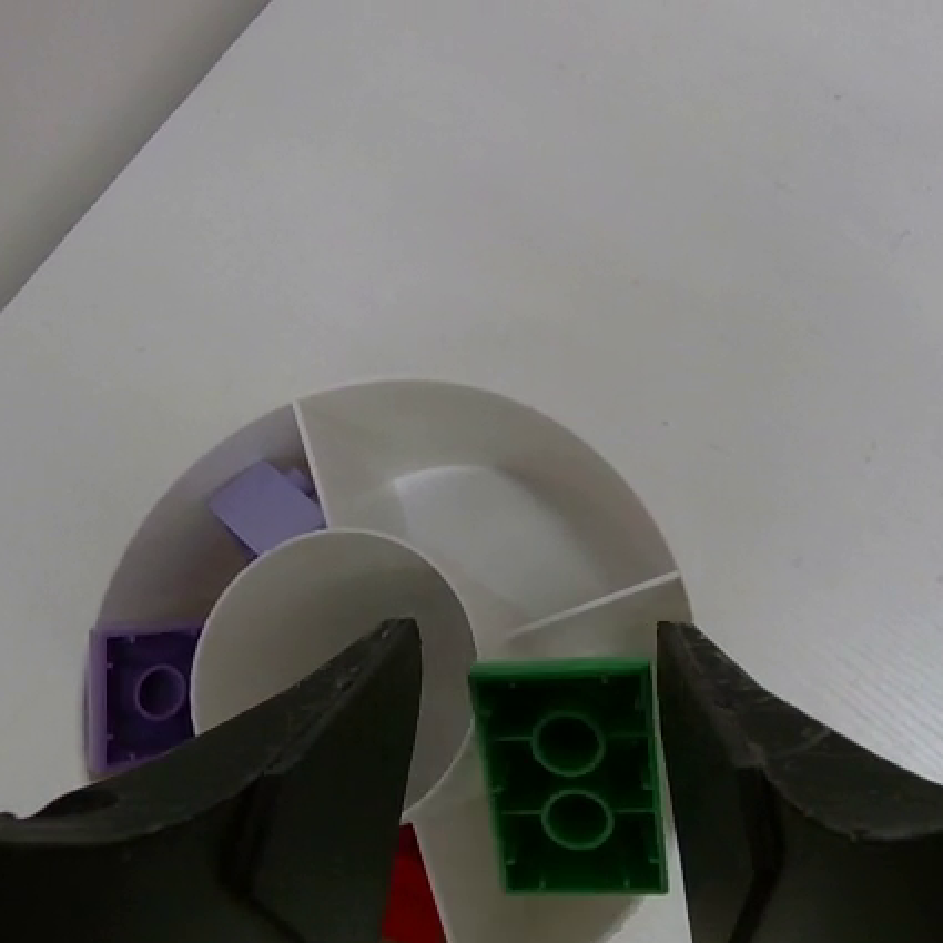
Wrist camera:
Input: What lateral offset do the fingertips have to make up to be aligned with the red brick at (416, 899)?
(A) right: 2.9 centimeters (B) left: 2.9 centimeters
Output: B
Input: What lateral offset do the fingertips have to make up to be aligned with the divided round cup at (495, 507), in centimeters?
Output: Left: 1.6 centimeters
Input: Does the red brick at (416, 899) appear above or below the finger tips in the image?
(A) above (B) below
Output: B
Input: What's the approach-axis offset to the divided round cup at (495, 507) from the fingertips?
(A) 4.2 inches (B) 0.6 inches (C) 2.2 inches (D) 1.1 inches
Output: A
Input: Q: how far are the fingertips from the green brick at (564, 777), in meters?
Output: 0.024 meters
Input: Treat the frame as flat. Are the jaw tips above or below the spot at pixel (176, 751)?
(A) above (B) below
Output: A
